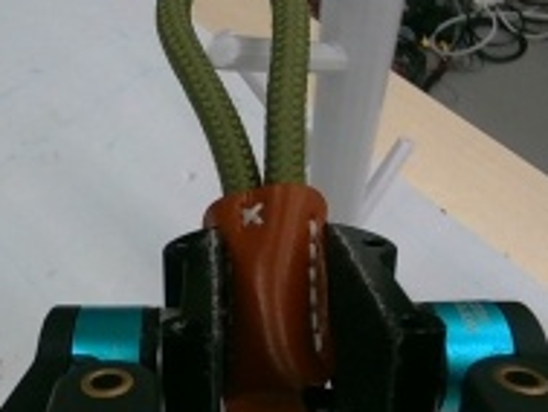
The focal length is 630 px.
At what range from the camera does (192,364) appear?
74mm

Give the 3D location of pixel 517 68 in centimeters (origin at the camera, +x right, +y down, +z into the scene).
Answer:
(49.7, -28.1, 138.5)

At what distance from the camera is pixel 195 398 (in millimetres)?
75

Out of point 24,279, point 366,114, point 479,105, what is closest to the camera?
point 366,114

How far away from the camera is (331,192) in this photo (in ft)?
0.718

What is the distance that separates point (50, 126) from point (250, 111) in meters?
0.132

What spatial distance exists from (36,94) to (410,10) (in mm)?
1179

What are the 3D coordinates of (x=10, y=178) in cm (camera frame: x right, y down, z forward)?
(-16.6, -1.8, 38.3)

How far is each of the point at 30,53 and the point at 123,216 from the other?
16.7 cm

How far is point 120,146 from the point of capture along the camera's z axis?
399 millimetres

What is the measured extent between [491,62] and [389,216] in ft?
3.721

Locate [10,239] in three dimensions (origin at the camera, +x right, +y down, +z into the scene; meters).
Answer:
(-0.155, 0.019, 0.356)

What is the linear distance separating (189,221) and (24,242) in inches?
3.84

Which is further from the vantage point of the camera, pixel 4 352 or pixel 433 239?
pixel 433 239

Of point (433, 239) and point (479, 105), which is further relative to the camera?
point (479, 105)

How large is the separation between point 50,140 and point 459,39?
1.187 m

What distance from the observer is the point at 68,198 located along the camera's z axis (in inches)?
14.76

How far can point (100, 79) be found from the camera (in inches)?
17.13

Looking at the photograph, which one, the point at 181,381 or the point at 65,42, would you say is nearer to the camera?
the point at 181,381

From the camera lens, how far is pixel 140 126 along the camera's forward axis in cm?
41.1

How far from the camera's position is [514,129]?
4.239 ft

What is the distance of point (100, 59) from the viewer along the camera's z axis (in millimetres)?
447

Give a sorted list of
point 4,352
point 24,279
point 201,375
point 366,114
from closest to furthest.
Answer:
point 201,375 → point 366,114 → point 4,352 → point 24,279
